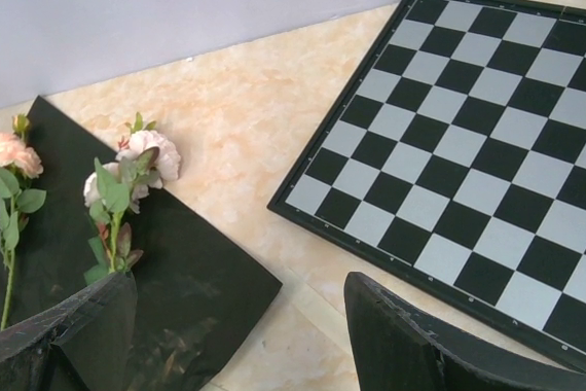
(1) Say how far the tool tip is from the checkerboard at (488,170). No need to be exact. Reply in plain English.
Solution: I'd put it at 13 inches.
